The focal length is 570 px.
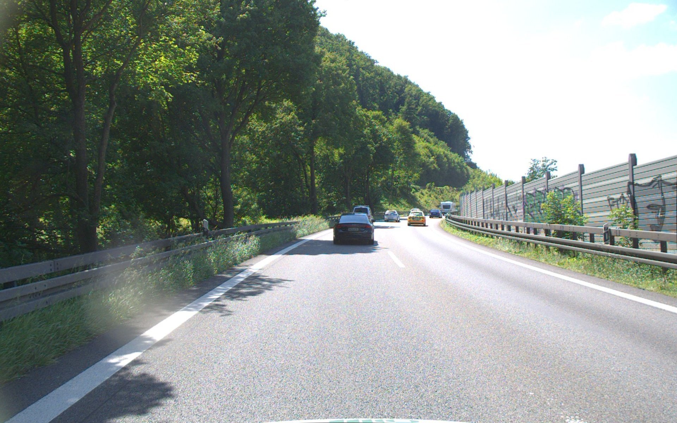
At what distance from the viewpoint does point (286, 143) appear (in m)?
54.1

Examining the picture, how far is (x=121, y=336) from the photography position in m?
6.98

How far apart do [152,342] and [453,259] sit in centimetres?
1385

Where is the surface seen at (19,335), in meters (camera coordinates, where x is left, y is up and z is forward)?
(2.99, -1.12, 5.24)

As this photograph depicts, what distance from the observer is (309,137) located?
5230 centimetres

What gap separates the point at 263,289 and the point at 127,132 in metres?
16.4

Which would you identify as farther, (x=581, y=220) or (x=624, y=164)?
(x=581, y=220)

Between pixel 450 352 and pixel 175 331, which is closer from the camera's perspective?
pixel 450 352

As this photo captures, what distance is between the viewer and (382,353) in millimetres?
6130

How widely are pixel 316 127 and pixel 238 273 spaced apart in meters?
39.5

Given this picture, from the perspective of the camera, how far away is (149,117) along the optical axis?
26.7m

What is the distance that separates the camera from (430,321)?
26.2 feet

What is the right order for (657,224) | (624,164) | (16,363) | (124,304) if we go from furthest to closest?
(624,164) > (657,224) > (124,304) > (16,363)

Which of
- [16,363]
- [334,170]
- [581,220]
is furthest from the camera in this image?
[334,170]

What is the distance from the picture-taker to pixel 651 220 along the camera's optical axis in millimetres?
16653

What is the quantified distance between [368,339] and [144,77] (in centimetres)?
1868

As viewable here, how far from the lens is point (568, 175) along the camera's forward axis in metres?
23.1

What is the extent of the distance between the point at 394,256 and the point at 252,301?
425 inches

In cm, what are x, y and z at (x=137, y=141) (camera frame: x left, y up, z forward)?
(1008, 308, 2779)

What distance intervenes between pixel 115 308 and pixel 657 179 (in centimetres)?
1497

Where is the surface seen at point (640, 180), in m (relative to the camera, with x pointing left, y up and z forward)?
(-8.98, 0.79, 17.24)

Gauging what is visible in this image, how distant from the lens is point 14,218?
1660 centimetres

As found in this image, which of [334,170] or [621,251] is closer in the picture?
[621,251]
